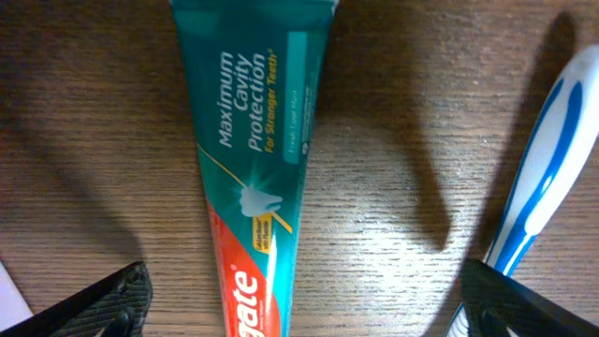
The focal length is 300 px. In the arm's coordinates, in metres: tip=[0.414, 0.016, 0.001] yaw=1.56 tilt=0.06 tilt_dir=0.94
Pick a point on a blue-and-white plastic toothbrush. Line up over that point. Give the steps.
Blue-and-white plastic toothbrush: pixel (547, 168)
Going straight down, the gripper lands at: (296, 278)
Offset right in the picture ≈ 0.066 m
Offset up in the picture ≈ 0.038 m
Picture right, in the arm's axes = (cos(yaw), sin(yaw)) = (cos(1.56), sin(1.56)) = (0.011, 1.000)
Picture up, in the arm's axes = (-sin(yaw), cos(yaw)) = (-1.000, 0.011)
Move = offset right × picture right + offset up × picture up = 0.066 × (0.011, 1.000) + 0.038 × (-1.000, 0.011) = (-0.037, 0.066) m
New position = tip + move = (0.414, 0.016) + (-0.037, 0.066) = (0.377, 0.082) m
Length of the move = √((-0.037)² + 0.066²) = 0.076 m
Lined up before the move (within 0.02 m)? 0.076 ≥ 0.02, so no
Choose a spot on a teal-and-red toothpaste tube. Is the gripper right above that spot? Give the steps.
Teal-and-red toothpaste tube: pixel (253, 159)
Going straight down, the gripper lands at: (296, 278)
Offset right in the picture ≈ -0.010 m
Offset up in the picture ≈ 0.044 m
Picture right, in the arm's axes = (cos(yaw), sin(yaw)) = (cos(1.56), sin(1.56)) = (0.011, 1.000)
Picture up, in the arm's axes = (-sin(yaw), cos(yaw)) = (-1.000, 0.011)
Move = offset right × picture right + offset up × picture up = -0.010 × (0.011, 1.000) + 0.044 × (-1.000, 0.011) = (-0.044, -0.010) m
New position = tip + move = (0.414, 0.016) + (-0.044, -0.010) = (0.370, 0.006) m
Length of the move = √((-0.044)² + (-0.010)²) = 0.045 m
Lined up (within 0.02 m)? 0.045 ≥ 0.02, so no
